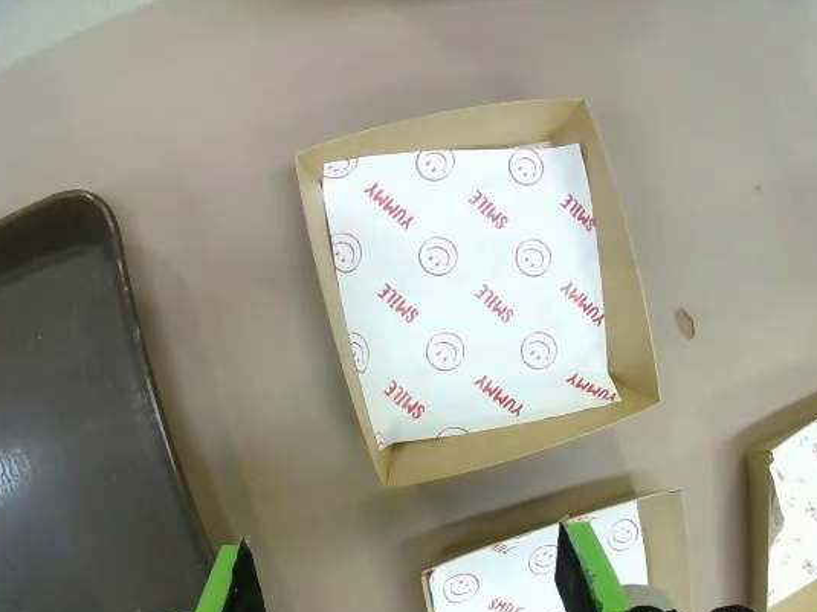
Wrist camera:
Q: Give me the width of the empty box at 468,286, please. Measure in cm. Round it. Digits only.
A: 14
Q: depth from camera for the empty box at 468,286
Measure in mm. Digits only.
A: 256
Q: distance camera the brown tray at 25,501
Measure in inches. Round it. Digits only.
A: 9
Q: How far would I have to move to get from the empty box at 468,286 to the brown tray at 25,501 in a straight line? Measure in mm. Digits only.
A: 254
